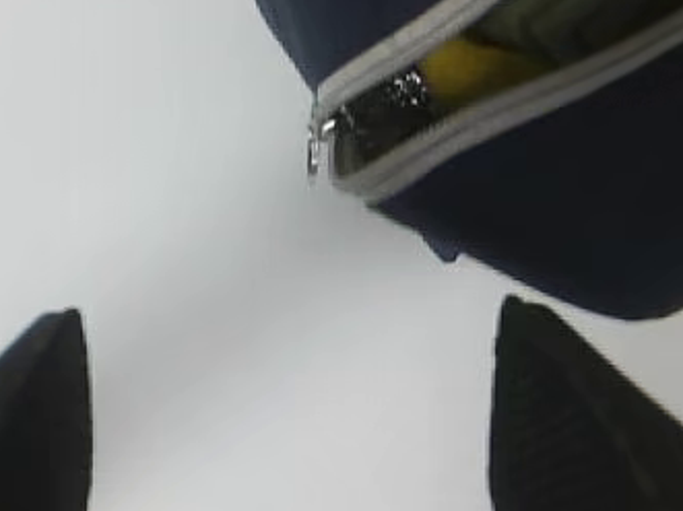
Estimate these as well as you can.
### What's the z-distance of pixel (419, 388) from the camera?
around 40.0cm

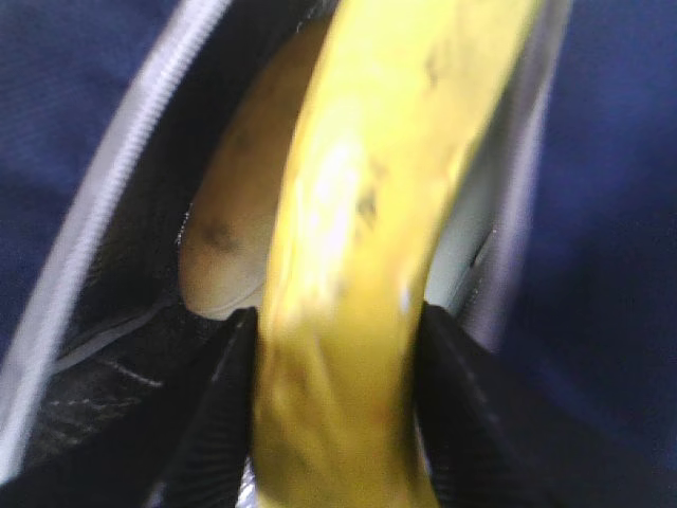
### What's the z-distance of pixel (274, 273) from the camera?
around 10.0cm

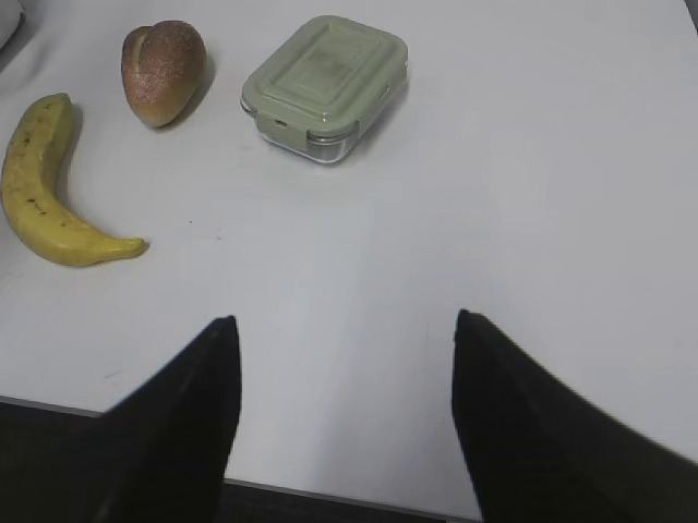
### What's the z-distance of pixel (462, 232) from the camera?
around 41.9cm

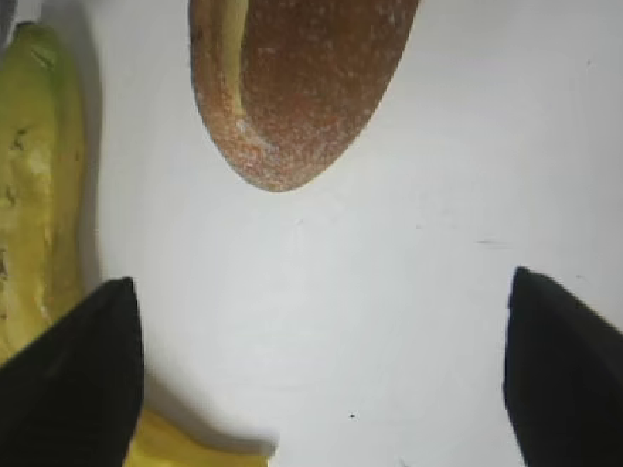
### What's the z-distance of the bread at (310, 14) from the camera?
around 19.6cm

